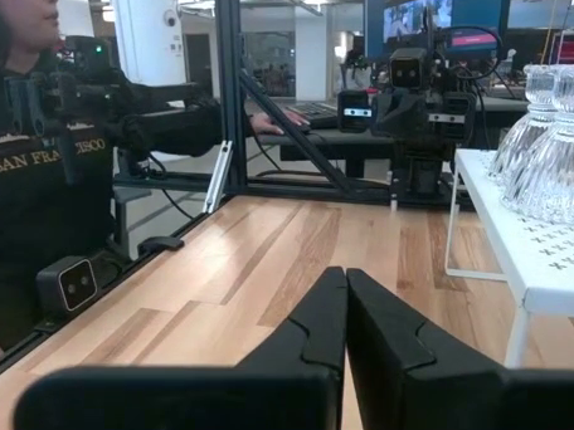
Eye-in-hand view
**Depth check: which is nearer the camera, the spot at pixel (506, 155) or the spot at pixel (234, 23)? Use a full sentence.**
Out of the spot at pixel (506, 155) and the spot at pixel (234, 23), closest to the camera is the spot at pixel (506, 155).

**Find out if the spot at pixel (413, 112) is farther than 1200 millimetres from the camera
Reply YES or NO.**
NO

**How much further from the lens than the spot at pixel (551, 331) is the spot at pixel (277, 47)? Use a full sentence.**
The spot at pixel (277, 47) is farther from the camera than the spot at pixel (551, 331) by 3179 millimetres.

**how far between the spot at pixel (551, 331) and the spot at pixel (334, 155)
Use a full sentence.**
The spot at pixel (551, 331) and the spot at pixel (334, 155) sit about 736 millimetres from each other.

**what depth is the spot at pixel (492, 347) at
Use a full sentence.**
Measured from the camera, the spot at pixel (492, 347) is 369 millimetres away.

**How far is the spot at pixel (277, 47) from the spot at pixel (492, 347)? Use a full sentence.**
The spot at pixel (277, 47) and the spot at pixel (492, 347) are 3579 millimetres apart.

